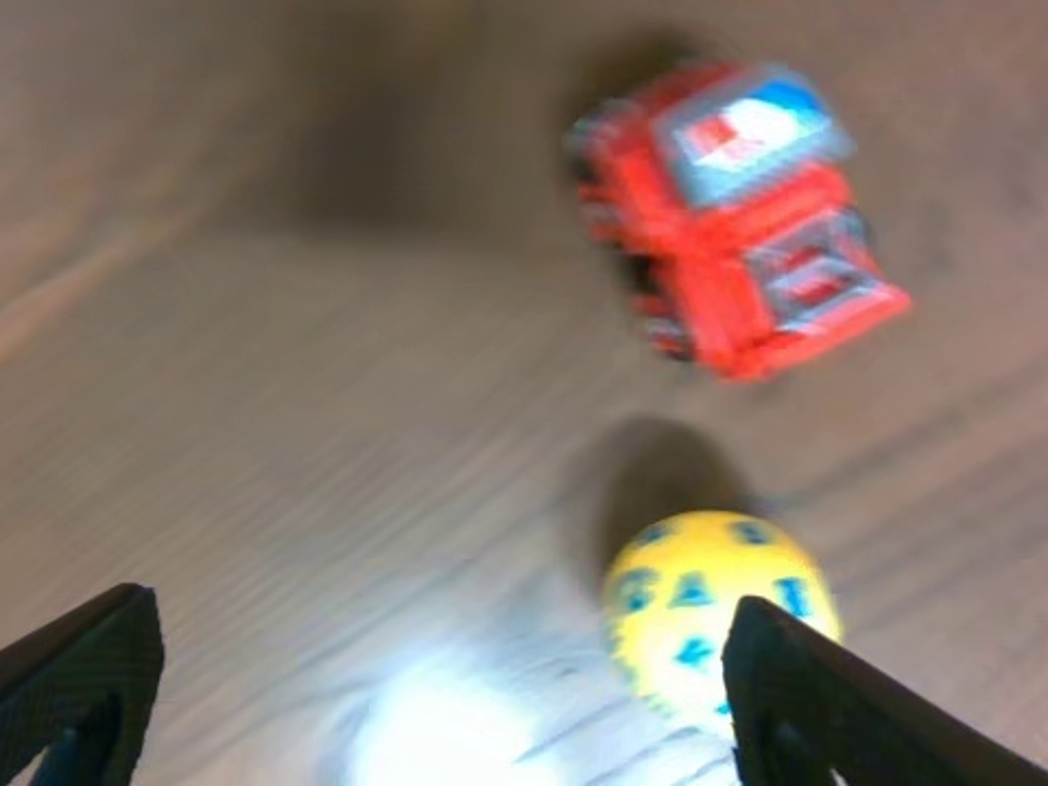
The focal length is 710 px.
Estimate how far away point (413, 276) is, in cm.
25.9
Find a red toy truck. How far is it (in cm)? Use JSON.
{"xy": [745, 219], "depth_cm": 19.3}
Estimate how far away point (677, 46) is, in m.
0.26
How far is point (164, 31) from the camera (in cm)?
26.6
